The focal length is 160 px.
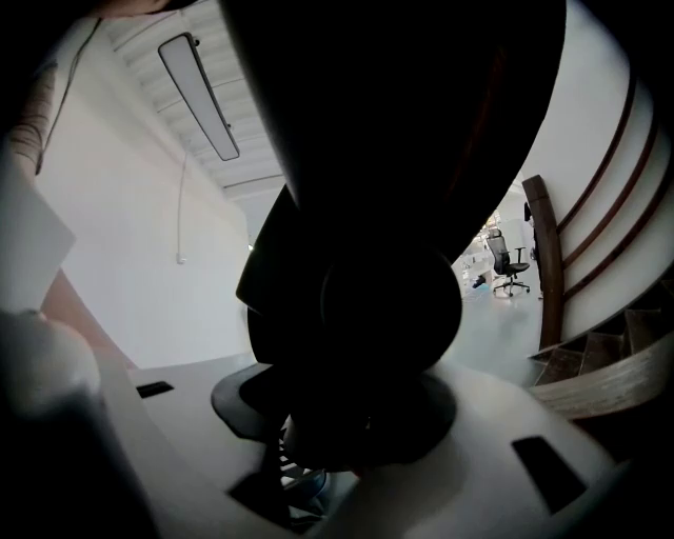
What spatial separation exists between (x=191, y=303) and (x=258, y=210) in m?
2.400

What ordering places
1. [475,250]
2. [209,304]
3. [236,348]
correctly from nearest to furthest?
1. [209,304]
2. [236,348]
3. [475,250]

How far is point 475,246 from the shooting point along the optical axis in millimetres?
2606

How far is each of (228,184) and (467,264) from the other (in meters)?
4.455

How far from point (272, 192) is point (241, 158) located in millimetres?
718

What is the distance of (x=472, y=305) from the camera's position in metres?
2.068

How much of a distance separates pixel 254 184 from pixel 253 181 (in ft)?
0.195

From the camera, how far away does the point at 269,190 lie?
7.385 ft

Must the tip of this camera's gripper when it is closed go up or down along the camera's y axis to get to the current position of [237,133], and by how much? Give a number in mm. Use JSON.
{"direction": "up", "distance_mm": 1508}

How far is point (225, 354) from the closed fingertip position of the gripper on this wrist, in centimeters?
213.9

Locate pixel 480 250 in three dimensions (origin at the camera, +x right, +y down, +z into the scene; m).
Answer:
(2.957, -0.330, 2.596)

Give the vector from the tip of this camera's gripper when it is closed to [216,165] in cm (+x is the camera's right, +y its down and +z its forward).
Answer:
(-158.0, -138.8, 151.0)

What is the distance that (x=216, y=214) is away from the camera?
1903 millimetres

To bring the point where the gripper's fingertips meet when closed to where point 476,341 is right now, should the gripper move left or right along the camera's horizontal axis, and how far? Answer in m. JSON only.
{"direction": "right", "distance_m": 1.456}

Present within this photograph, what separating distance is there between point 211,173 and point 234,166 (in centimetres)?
35.6

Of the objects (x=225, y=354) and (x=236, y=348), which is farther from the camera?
(x=236, y=348)

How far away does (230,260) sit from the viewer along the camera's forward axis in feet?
7.153

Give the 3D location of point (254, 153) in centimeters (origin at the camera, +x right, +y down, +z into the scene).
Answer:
(-103.9, -144.0, 165.2)

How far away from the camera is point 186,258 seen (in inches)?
48.40

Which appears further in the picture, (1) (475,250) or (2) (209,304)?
(1) (475,250)

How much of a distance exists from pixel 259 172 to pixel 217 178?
2.117 feet

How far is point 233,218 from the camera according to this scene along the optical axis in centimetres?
247.5

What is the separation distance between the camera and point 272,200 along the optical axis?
2833 mm

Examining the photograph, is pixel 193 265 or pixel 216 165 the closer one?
pixel 193 265

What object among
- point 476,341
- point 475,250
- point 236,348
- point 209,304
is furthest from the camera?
point 475,250

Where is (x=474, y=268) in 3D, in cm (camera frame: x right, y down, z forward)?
(274.2, 5.6, 258.2)

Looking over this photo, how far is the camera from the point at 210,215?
68.32 inches
